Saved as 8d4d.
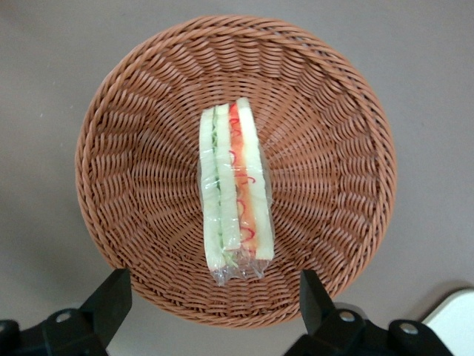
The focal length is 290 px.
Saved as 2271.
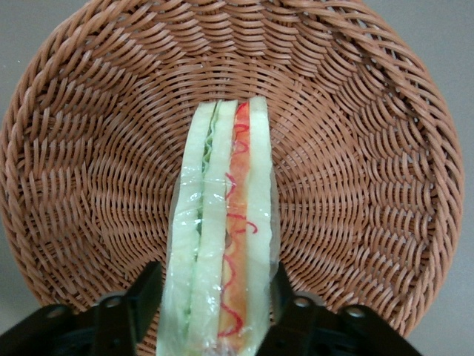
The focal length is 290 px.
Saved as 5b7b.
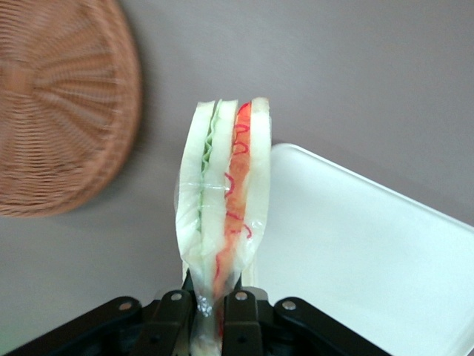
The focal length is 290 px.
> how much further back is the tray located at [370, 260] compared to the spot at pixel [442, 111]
Approximately 5.0 cm.
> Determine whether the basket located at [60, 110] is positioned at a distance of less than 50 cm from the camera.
Yep
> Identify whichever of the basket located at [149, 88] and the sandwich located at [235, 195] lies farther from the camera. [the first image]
Probably the basket.
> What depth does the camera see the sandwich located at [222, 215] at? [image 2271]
Around 14.2 cm.
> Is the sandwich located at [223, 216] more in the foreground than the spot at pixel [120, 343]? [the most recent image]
Nope
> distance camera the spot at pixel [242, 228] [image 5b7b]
About 14.0 cm.
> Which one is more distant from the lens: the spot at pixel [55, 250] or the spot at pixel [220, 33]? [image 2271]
The spot at pixel [55, 250], I'd say.
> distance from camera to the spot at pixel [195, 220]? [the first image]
31.3 cm.
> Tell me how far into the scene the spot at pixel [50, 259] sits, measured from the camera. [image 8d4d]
Close to 35.0 cm.
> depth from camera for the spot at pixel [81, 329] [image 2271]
Somewhere near 10.4 cm.
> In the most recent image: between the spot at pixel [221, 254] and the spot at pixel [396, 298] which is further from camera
The farther one is the spot at pixel [396, 298].
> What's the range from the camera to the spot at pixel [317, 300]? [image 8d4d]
Roughly 11.5 cm from the viewpoint.
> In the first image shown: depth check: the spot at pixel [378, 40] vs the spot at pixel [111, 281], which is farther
The more distant is the spot at pixel [378, 40].
